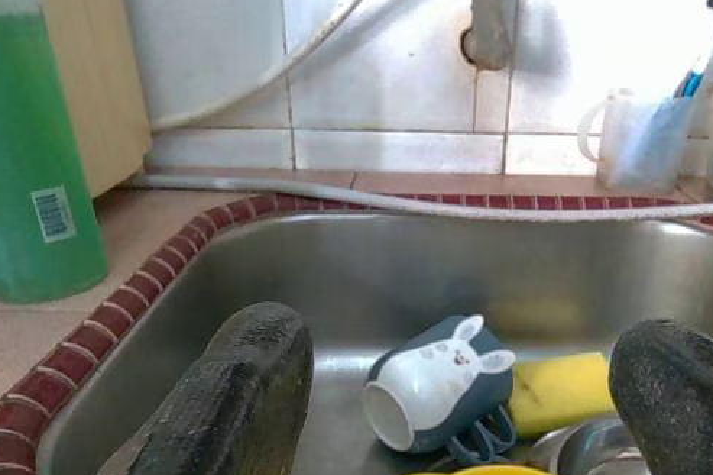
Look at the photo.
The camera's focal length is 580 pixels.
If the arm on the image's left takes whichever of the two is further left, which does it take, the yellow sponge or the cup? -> the cup
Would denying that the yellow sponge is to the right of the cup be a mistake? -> yes
